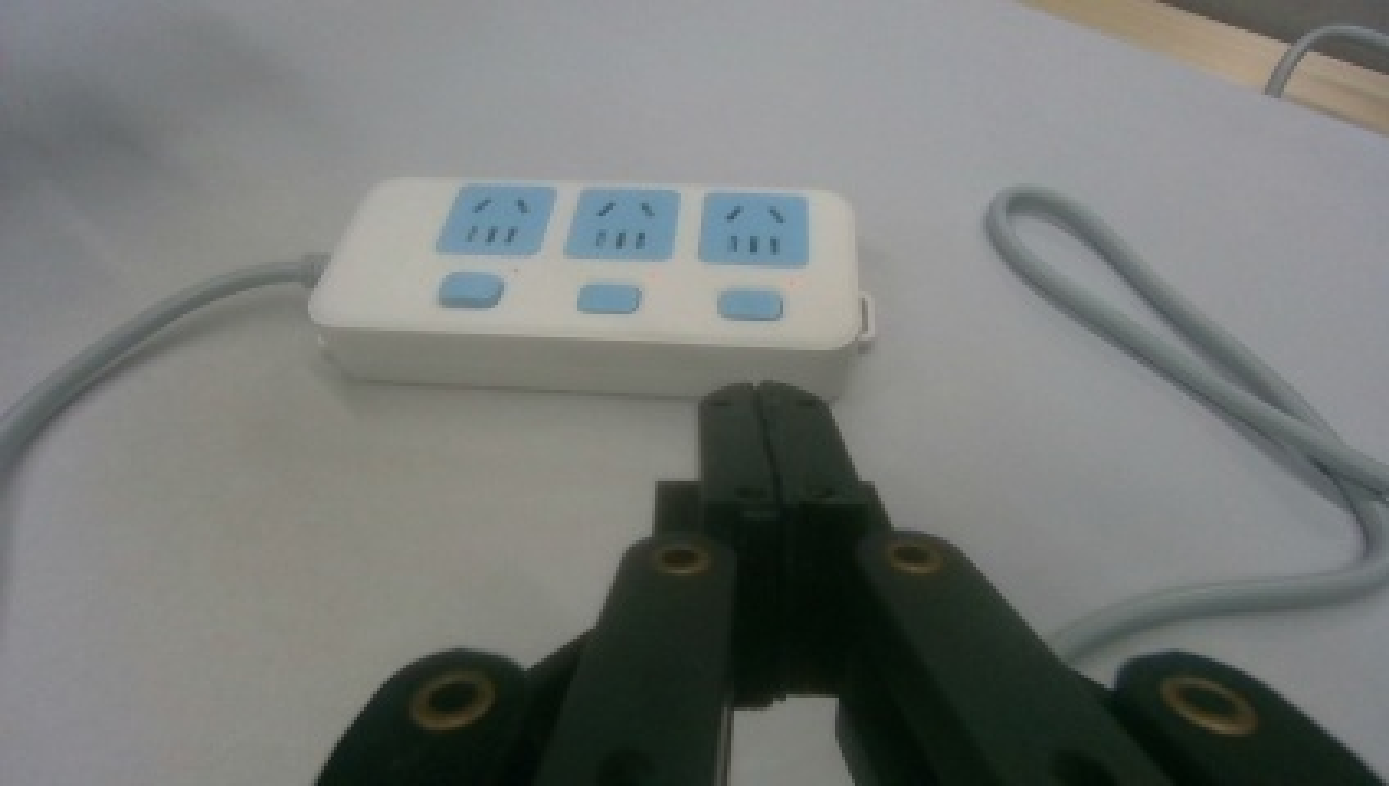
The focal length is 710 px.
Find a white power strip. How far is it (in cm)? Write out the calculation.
Position in the image: (666, 289)
Edge pixels: (323, 278), (863, 296)
Apparent size = √((863 - 323)² + (296 - 278)²) = 540 px
True size ≈ 16.5 cm
Distance = focal length × true size / apparent size = 710 × 16.5 / 540 = 21.7 cm
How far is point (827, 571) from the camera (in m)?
0.082
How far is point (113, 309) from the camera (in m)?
0.253
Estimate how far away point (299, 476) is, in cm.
21.2
